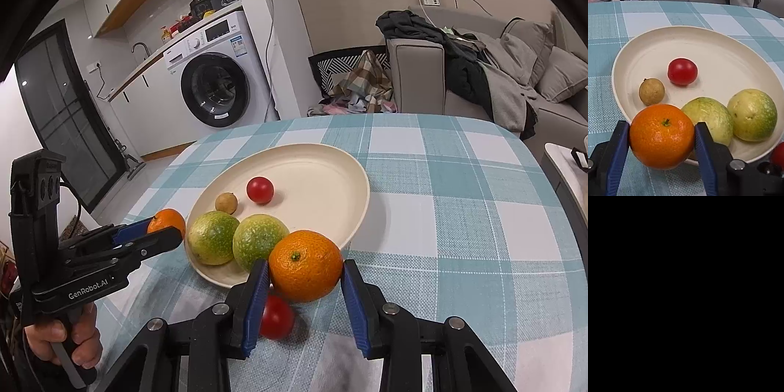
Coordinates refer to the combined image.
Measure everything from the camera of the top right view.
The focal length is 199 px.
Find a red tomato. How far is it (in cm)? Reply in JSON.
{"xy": [682, 71], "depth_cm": 23.3}
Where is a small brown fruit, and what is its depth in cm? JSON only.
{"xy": [652, 91], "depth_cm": 20.8}
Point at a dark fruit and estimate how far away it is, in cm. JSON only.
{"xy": [765, 167], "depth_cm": 16.3}
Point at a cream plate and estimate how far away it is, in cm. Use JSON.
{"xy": [731, 54], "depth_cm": 29.8}
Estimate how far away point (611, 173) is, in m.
0.076
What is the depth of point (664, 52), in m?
0.285
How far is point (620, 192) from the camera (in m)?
0.154
